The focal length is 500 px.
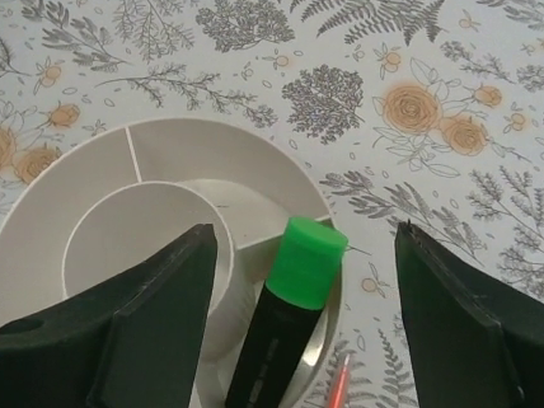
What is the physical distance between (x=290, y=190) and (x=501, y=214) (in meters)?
0.153

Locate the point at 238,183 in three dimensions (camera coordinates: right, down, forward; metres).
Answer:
(-0.018, -0.012, 0.281)

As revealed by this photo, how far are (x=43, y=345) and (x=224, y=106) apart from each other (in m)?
0.294

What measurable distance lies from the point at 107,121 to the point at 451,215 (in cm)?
23.7

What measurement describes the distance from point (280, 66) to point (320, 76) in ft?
0.100

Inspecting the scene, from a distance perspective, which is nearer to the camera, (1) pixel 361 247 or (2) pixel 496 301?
(2) pixel 496 301

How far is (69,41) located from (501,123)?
31.6cm

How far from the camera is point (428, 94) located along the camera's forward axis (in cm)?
34.1

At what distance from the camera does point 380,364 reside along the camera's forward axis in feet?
0.921

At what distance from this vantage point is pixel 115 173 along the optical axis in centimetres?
24.3

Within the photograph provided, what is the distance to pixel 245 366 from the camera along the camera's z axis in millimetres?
219

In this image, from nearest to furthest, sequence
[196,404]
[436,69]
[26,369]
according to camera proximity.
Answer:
[26,369] → [196,404] → [436,69]

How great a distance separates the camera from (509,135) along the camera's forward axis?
0.327 meters

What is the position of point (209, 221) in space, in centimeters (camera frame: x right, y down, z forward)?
(-2.3, 0.6, 19.2)

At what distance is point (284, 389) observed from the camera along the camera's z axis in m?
0.217

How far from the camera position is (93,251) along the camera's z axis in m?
0.195

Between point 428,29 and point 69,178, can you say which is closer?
point 69,178

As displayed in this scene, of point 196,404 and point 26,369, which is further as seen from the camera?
point 196,404

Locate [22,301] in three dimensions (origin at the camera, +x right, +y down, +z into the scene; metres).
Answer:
(-0.107, 0.042, 0.225)

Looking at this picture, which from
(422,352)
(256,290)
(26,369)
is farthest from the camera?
(256,290)

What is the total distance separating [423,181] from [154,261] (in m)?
0.240

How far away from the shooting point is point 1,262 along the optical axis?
21.8 cm

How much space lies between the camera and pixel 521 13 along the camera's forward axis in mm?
363
